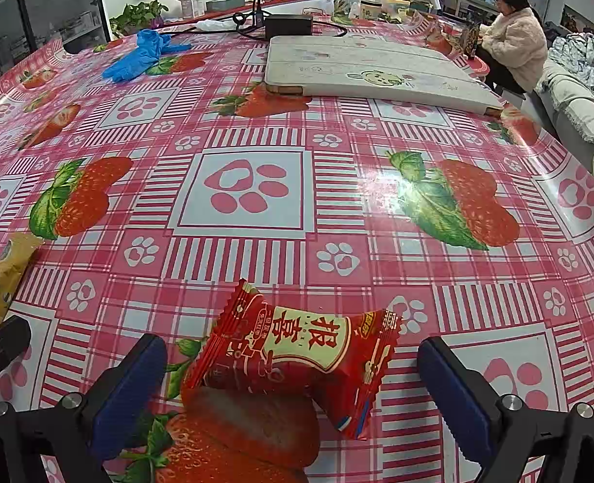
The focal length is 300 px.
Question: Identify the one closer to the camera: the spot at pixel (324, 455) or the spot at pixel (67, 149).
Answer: The spot at pixel (324, 455)

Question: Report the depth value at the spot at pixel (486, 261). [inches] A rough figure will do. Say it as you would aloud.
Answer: Five inches

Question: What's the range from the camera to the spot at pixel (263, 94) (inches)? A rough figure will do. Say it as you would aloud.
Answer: Nine inches

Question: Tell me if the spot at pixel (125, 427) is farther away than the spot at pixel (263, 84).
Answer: No

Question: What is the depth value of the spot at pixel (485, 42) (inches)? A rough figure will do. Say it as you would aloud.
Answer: Forty-six inches

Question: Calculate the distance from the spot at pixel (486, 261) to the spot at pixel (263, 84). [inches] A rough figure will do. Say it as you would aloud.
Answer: Nine inches

